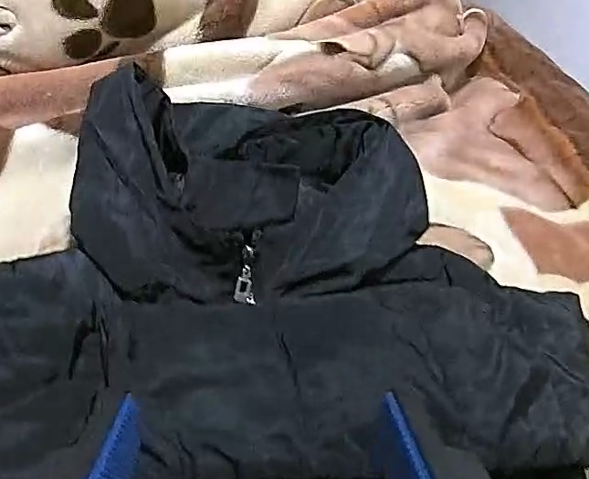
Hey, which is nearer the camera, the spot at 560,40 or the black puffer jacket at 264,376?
From the camera's viewpoint, the closer of the spot at 560,40 and the black puffer jacket at 264,376 is the black puffer jacket at 264,376.

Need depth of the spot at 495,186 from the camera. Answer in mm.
In this image, the depth of the spot at 495,186 is roughly 665 mm.

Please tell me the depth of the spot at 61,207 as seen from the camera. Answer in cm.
From where the picture was taken, the spot at 61,207 is about 46.6 cm away.

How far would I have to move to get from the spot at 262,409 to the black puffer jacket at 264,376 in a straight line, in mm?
The direct distance between the spot at 262,409 and the black puffer jacket at 264,376 works out to 24 mm.

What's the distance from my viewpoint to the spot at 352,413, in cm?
From the lens, the spot at 352,413 is about 31.7 cm away.

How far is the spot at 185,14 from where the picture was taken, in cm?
The range from the camera to the spot at 185,14 is 66.0 cm.

